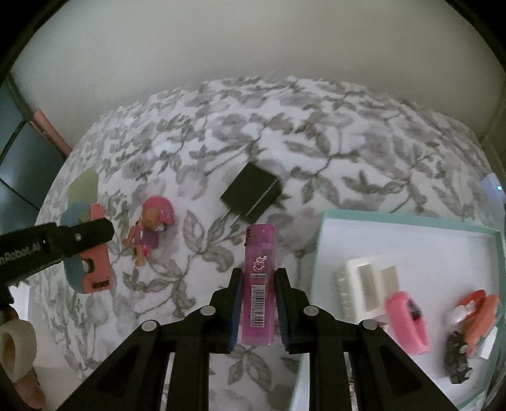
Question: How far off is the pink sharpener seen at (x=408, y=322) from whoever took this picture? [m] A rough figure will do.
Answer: 0.09

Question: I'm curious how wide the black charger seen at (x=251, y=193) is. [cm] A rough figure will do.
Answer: 4

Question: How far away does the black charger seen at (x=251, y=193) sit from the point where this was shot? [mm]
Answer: 179

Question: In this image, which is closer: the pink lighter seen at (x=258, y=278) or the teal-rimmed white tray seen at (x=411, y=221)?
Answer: pink lighter

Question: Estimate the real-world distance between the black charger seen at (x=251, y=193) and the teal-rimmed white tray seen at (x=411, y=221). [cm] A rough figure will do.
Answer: 16

